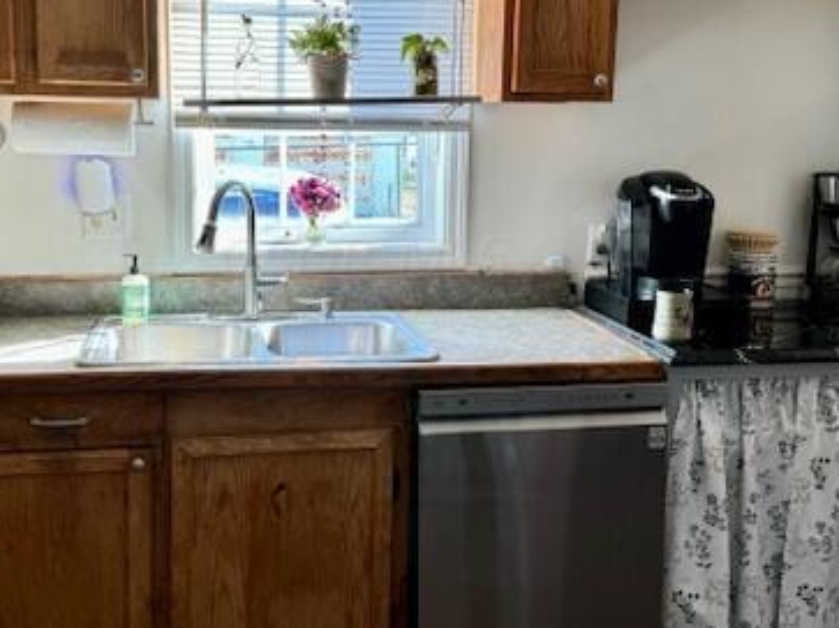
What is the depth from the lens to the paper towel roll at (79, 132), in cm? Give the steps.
Edge pixels: (7, 129), (136, 129)
True span across the view ≈ 32.8 cm
Span in the image = 136 - 7 = 129 px
Focal length ≈ 1020 px
Distance = focal length * true span / span in the image = 1020 * 32.8 / 129 = 259.3 cm
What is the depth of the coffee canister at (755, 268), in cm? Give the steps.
Edge pixels: (752, 230), (752, 305)
True span across the view ≈ 21.3 cm
Span in the image = 305 - 230 = 75 px
Distance = focal length * true span / span in the image = 1020 * 21.3 / 75 = 289.7 cm
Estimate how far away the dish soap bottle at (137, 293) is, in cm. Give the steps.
Edge pixels: (136, 254), (136, 325)
True span across the view ≈ 18.2 cm
Span in the image = 325 - 254 = 71 px
Distance = focal length * true span / span in the image = 1020 * 18.2 / 71 = 261.5 cm
